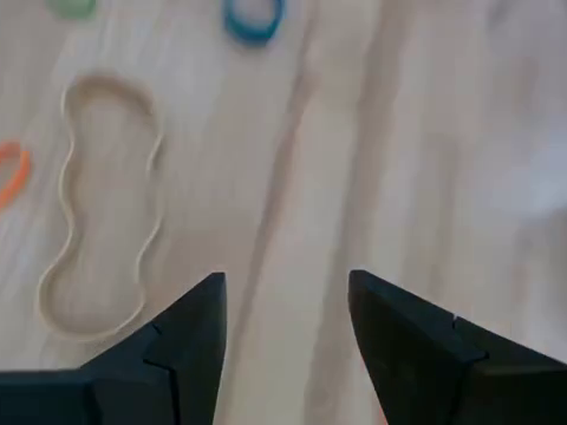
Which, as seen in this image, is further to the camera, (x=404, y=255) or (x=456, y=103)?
(x=456, y=103)

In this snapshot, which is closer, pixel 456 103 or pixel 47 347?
pixel 47 347

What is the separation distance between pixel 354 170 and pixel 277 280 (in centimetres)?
8.7

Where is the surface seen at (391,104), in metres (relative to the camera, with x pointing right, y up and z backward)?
(0.073, 0.074, -0.269)

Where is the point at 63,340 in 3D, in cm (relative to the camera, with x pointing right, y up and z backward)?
(-11.1, -6.4, -18.2)

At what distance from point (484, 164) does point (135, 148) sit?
0.771 ft

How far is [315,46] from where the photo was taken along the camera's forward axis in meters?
0.262

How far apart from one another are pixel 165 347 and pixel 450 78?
0.292 m

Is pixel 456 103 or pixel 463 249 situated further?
pixel 456 103

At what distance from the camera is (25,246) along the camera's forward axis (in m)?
0.185

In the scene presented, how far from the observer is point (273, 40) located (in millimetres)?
253

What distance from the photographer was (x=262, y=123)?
0.782ft

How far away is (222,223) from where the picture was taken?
0.715ft

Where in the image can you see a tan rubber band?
(99, 202)

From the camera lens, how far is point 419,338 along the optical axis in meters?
0.072

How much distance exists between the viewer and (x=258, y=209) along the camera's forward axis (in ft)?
0.741

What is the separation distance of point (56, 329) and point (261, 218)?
0.123 meters

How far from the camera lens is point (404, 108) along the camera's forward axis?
271 mm
